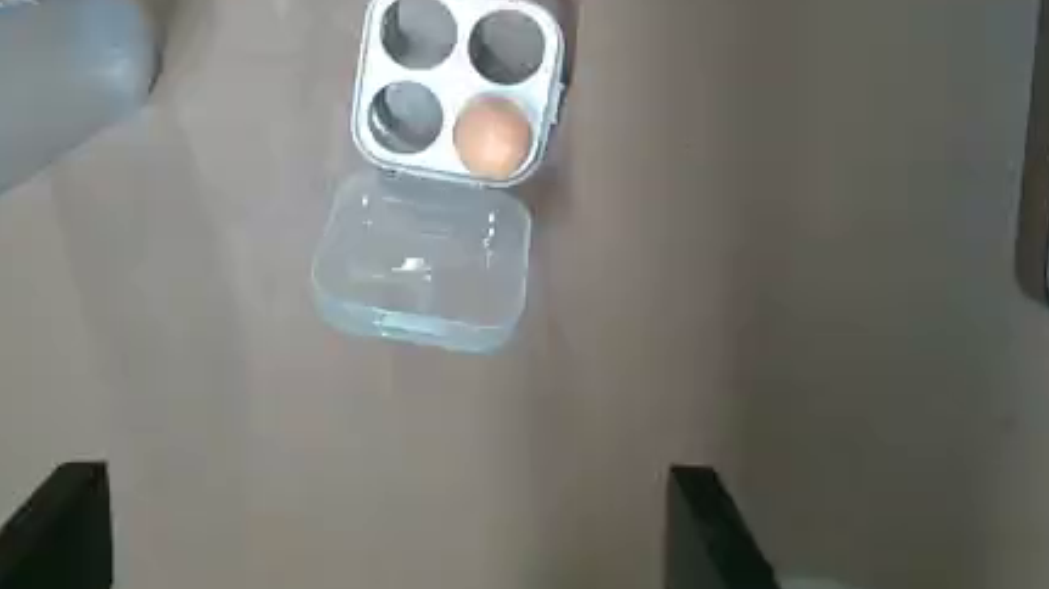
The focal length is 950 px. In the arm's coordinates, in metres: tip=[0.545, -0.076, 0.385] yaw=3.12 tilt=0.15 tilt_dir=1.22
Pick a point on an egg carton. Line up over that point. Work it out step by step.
Egg carton: pixel (461, 76)
Where the gripper would land: (473, 90)
Gap right in the picture ≈ -0.006 m
Gap up in the picture ≈ 0.007 m
Picture right, in the arm's axes = (cos(yaw), sin(yaw)) = (cos(3.12), sin(3.12)) = (-1.000, 0.022)
Picture up, in the arm's axes = (-sin(yaw), cos(yaw)) = (-0.022, -1.000)
Move = gap right × picture right + gap up × picture up = -0.006 × (-1.000, 0.022) + 0.007 × (-0.022, -1.000) = (0.006, -0.007) m
Goal = tip + move = (0.545, -0.076) + (0.006, -0.007) = (0.551, -0.083) m
Distance to move = √(0.006² + (-0.007)²) = 0.009 m
Lined up before moving (within 0.02 m)? 0.009 < 0.02, so yes
